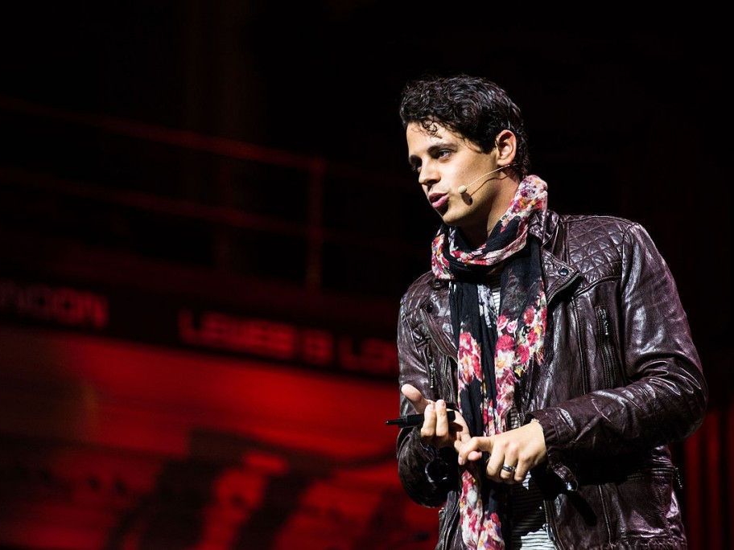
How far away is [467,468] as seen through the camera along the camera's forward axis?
4.93m

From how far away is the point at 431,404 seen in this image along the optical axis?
4747 mm

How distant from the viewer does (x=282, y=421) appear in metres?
15.6

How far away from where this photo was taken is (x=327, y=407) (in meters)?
15.9

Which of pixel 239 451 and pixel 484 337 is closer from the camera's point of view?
pixel 484 337

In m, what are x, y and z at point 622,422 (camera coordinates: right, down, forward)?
(0.49, 0.29, 4.68)

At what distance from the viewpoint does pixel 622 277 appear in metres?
5.09

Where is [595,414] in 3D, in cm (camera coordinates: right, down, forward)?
(44, 27, 467)

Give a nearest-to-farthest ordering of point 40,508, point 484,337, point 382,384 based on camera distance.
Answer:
point 484,337
point 40,508
point 382,384

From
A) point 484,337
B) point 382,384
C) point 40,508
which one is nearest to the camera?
point 484,337

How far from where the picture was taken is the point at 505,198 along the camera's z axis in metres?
5.42

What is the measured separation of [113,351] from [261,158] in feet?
9.85

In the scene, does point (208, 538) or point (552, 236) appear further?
point (208, 538)

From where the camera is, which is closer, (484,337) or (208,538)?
(484,337)

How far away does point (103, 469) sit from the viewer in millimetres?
14108

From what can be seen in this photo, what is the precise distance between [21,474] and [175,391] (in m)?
1.58

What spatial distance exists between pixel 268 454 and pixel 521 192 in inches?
395

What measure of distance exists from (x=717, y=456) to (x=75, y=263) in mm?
5099

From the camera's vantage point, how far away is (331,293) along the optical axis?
16.4m

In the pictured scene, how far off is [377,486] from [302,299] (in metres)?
1.42

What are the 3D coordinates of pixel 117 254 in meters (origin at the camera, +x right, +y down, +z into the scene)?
(-1.53, -0.13, 14.87)

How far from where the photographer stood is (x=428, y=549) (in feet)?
48.0

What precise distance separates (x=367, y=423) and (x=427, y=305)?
10.5m
